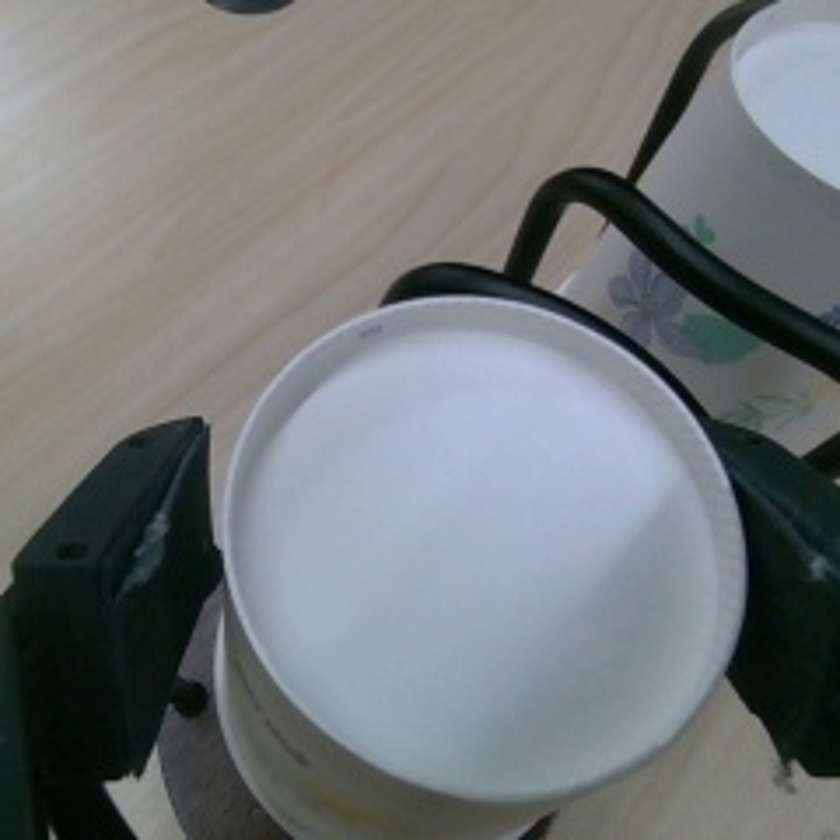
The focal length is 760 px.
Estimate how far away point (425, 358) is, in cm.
9.1
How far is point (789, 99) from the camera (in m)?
0.121
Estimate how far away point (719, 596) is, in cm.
7.9
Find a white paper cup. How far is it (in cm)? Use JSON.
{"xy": [484, 547], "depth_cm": 8.2}
